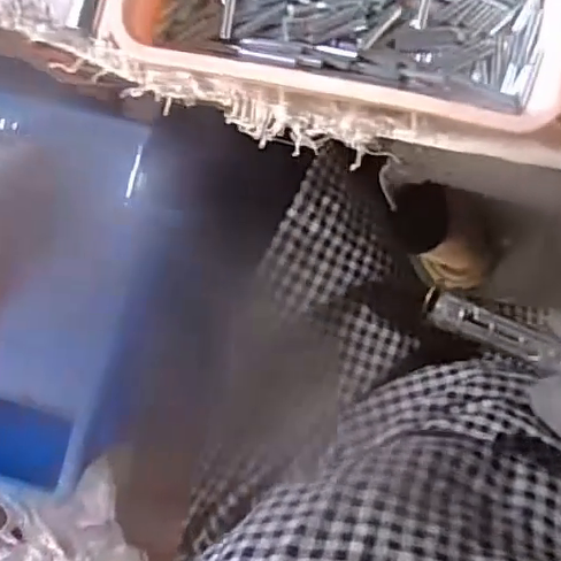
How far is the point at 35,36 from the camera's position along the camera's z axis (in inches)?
12.74

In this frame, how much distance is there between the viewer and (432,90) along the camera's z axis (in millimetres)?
297

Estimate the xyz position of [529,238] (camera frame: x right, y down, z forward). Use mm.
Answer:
(311, -54, 801)

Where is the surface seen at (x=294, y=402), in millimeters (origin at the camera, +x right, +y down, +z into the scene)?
(11, 80, 451)

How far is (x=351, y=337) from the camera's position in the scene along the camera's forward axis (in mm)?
460

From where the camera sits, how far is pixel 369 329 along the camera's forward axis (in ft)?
1.51

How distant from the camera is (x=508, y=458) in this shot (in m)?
0.32

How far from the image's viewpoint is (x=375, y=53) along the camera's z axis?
0.973 ft

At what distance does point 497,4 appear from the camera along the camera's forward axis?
0.30 metres

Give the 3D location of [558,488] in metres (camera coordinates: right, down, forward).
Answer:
(0.130, 0.095, 0.307)

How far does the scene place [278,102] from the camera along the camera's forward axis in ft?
1.05

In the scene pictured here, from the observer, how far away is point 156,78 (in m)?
0.32
